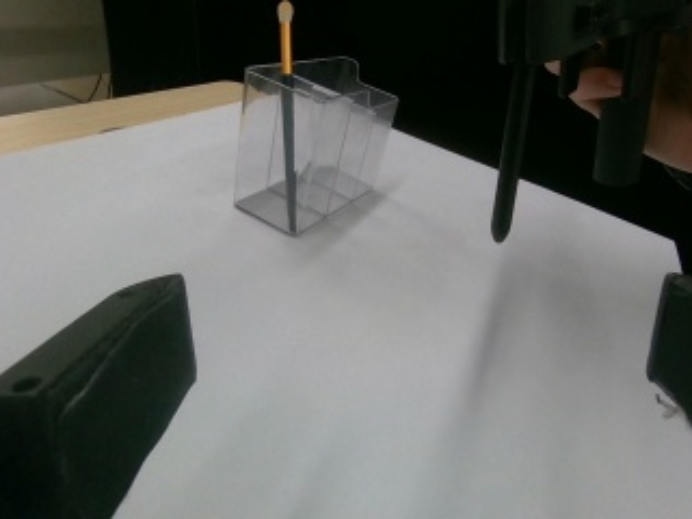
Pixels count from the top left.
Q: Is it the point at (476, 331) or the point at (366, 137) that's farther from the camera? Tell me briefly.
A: The point at (366, 137), I'd say.
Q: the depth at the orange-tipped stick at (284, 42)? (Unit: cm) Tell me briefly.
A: 32.5 cm.
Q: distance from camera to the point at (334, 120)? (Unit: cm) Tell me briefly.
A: Looks like 30.5 cm.
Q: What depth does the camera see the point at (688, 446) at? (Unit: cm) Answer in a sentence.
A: That's 25.2 cm.
